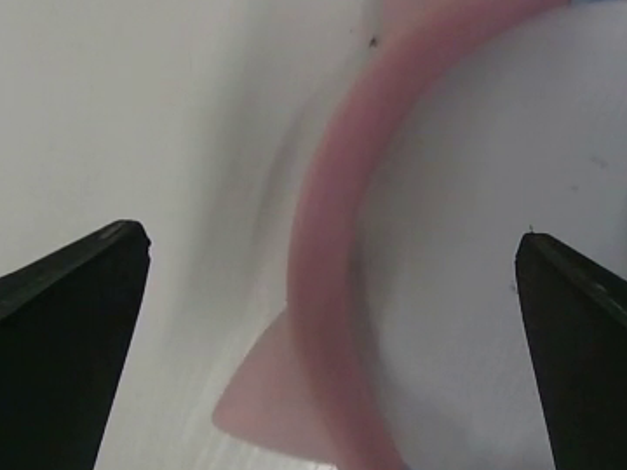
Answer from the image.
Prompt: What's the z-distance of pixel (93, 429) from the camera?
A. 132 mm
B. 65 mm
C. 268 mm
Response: A.

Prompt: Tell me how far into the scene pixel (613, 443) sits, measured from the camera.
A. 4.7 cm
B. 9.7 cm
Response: B.

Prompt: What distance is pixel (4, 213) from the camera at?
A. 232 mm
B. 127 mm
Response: A.

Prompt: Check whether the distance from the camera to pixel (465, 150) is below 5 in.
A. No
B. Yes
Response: A.

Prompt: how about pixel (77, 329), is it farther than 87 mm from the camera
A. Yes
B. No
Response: A.

